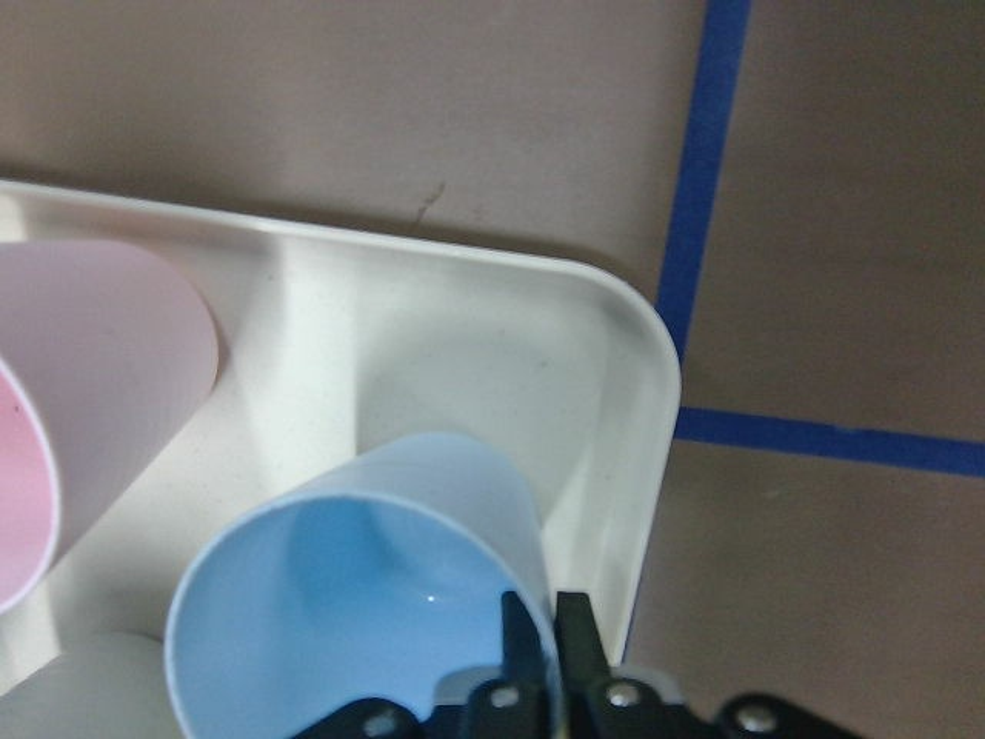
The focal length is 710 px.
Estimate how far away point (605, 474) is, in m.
0.205
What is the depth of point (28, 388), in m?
0.125
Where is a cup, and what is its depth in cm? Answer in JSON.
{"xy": [360, 584], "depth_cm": 20.2}
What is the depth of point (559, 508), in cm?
21.0
